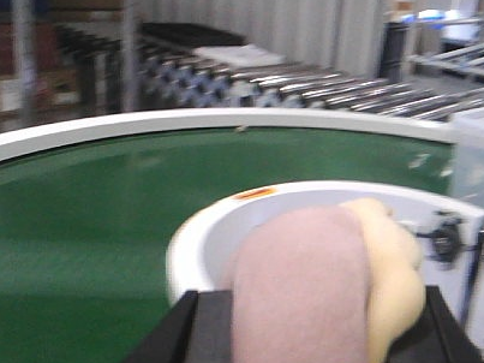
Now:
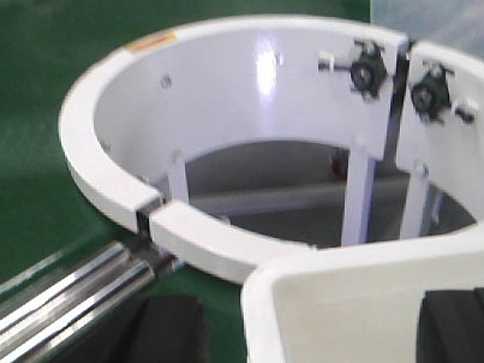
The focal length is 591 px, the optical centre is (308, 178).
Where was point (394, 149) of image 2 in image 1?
[466, 320]
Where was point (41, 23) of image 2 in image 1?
[158, 170]
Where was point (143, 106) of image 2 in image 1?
[238, 249]
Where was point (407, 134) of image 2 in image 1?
[483, 305]
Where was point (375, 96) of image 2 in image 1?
[452, 265]
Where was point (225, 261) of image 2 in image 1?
out of view
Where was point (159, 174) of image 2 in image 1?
hidden
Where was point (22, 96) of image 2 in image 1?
[137, 228]
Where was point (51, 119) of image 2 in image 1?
[161, 250]
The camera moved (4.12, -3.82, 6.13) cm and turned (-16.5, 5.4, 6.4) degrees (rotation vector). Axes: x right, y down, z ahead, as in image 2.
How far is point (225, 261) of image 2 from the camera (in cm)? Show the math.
Match in image 1: out of view, so can't triangulate
Depth ≈ 55.8 cm
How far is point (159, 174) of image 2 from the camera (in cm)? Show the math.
Match in image 1: hidden, so can't triangulate
Depth ≈ 102.6 cm
